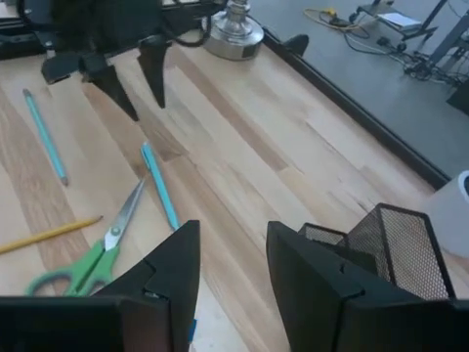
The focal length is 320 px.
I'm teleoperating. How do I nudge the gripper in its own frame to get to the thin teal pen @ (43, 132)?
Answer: Left 8.8 in / down 1.3 in / forward 12.3 in.
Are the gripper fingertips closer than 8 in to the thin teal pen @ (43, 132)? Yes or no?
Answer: No.
